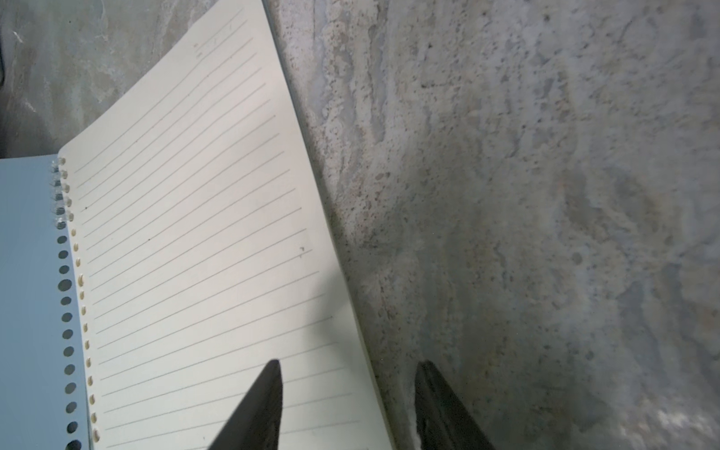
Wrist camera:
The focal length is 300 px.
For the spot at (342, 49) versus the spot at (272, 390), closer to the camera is the spot at (272, 390).
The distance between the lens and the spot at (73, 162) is 20.2 cm.
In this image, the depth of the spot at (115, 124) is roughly 18.3 cm.
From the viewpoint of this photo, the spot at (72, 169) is 20.1 cm away.
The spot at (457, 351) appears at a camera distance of 10.0 cm.
